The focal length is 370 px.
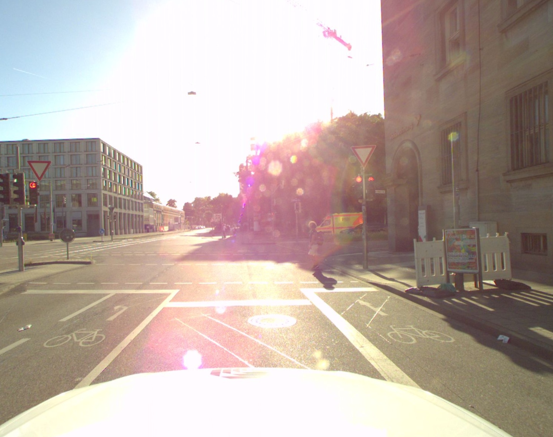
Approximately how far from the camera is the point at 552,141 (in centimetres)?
947

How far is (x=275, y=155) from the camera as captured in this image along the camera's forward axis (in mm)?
51688

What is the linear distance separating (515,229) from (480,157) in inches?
99.6

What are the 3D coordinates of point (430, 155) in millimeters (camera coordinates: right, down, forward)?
(5796, -2380, 15013)

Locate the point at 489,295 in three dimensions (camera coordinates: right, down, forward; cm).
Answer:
(386, 142, 726)

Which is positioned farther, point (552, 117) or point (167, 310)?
point (552, 117)

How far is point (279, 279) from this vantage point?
11006 mm

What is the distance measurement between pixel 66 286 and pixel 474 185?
12636 millimetres

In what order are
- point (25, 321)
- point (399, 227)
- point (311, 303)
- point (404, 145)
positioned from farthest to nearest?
point (399, 227), point (404, 145), point (311, 303), point (25, 321)

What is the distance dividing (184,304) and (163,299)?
818 mm

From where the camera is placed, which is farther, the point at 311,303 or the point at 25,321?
the point at 311,303

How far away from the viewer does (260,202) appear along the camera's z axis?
5010 centimetres

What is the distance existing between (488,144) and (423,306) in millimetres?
6897

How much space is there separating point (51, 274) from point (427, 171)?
1445cm

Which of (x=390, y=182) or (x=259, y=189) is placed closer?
(x=390, y=182)

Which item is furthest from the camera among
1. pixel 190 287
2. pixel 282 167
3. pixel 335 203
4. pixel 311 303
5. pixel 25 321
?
pixel 282 167

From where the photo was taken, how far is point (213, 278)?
36.5ft

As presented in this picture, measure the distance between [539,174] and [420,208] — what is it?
541 cm

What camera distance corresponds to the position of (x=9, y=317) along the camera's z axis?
241 inches

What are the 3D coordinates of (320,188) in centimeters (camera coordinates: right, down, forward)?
(504, -360, 4633)

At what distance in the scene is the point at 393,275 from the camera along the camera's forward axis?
11060 mm

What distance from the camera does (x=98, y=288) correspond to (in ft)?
30.0

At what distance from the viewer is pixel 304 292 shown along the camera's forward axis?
8.68 metres
